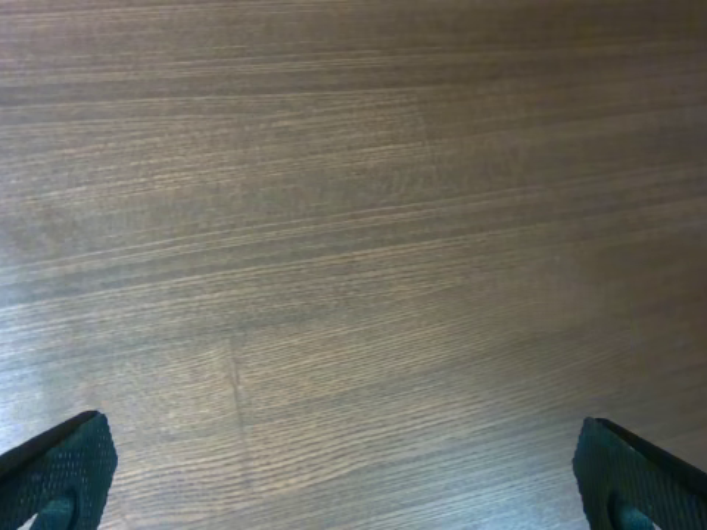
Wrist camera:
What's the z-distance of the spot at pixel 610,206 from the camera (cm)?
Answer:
Depth: 37.7 cm.
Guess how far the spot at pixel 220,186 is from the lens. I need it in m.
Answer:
Somewhere near 0.319 m.
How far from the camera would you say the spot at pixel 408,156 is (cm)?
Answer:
That's 35.0 cm.
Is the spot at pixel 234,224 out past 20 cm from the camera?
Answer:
yes
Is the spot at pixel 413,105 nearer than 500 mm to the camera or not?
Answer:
yes
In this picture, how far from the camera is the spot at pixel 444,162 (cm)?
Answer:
Maybe 35.5 cm.
